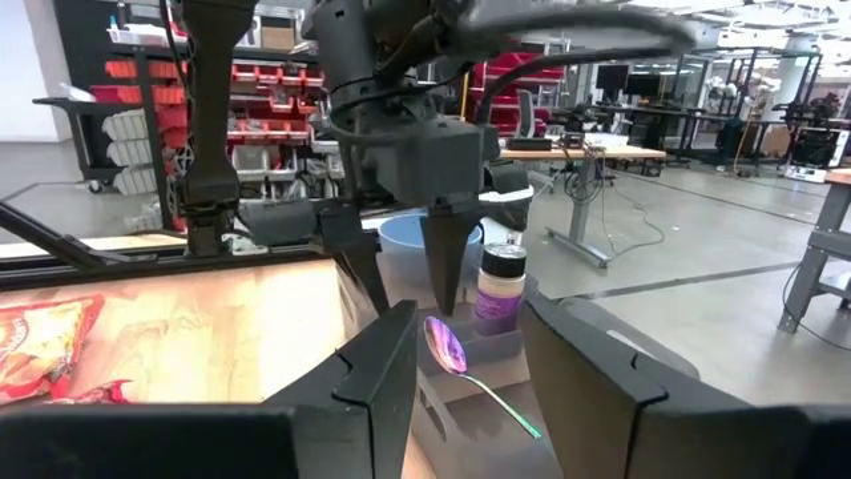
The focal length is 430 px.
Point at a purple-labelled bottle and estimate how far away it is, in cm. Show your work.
Location: (500, 272)
Opposite edges: (495, 334), (505, 244)
Span in the image = √((505 - 495)² + (334 - 244)²) = 91 px
True span ≈ 9.3 cm
Depth = focal length × true span / span in the image = 430 × 9.3 / 91 = 43.9 cm
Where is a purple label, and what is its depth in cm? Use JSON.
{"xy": [495, 308], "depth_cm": 43.1}
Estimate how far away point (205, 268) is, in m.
0.616
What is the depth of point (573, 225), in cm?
311.4
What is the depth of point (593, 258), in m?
2.985
